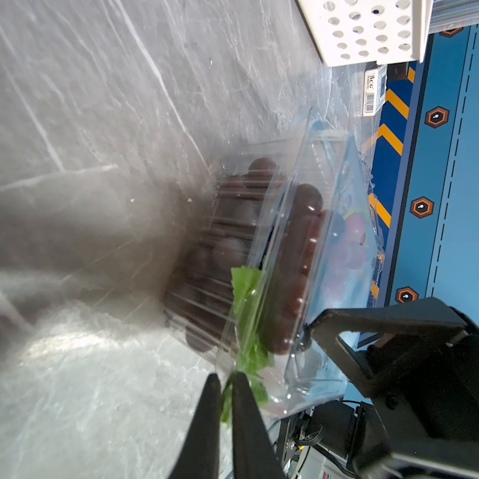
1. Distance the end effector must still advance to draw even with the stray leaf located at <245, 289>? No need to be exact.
0.03 m
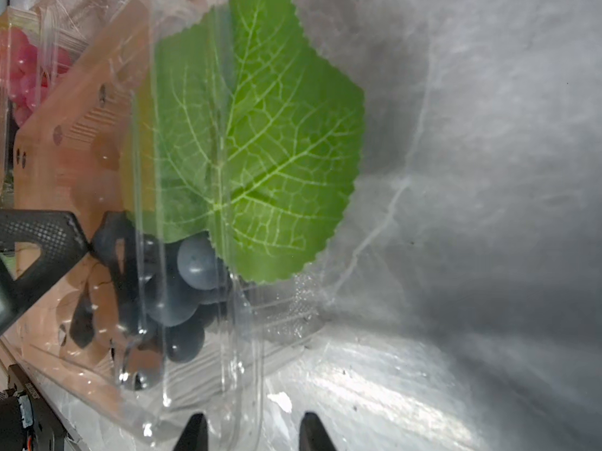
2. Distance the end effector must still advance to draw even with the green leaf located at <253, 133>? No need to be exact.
0.03 m
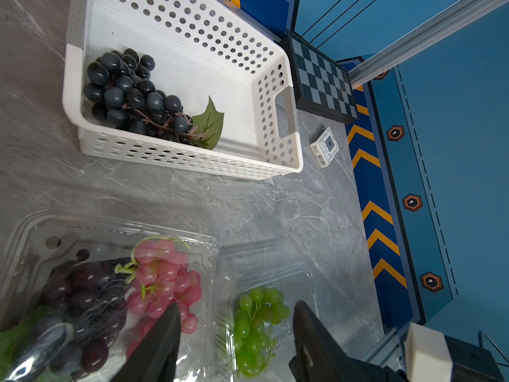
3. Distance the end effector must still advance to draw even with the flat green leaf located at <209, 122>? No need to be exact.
0.24 m
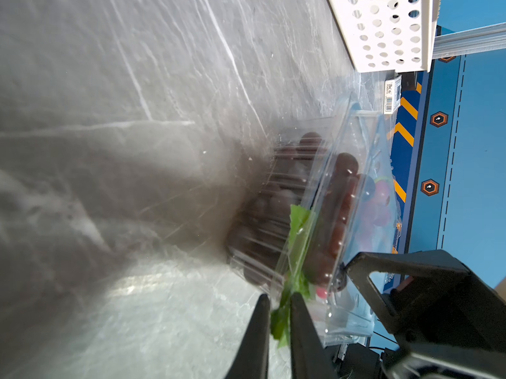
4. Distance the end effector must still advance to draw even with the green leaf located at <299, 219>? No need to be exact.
0.03 m
